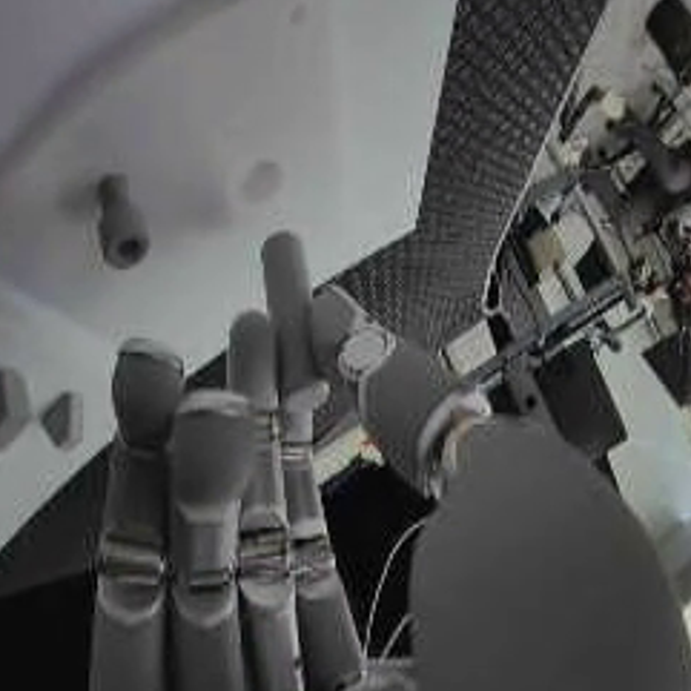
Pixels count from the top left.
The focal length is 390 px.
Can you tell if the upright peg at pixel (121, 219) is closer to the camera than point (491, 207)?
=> yes
